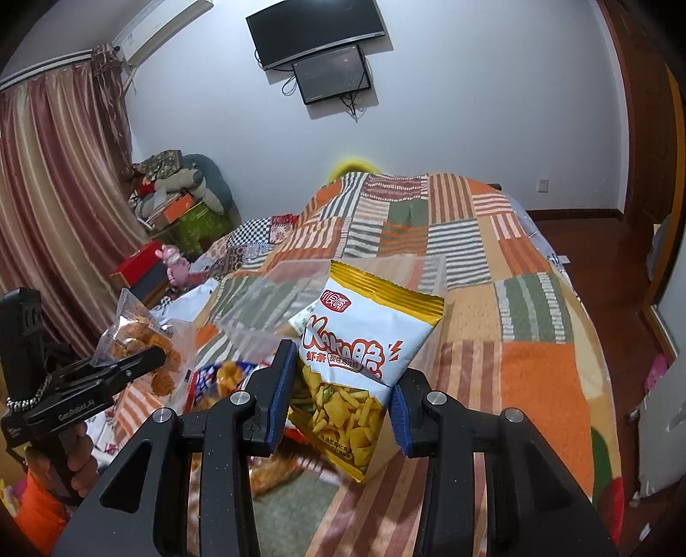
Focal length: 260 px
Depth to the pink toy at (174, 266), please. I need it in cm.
103.2 cm
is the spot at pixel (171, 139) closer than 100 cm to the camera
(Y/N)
N
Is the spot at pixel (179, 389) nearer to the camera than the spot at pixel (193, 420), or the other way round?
The spot at pixel (193, 420)
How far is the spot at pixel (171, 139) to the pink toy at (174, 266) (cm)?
126.1 cm
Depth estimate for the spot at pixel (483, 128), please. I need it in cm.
116.2 cm
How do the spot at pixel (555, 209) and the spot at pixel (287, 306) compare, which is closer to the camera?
The spot at pixel (287, 306)
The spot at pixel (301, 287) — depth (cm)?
44.1 cm
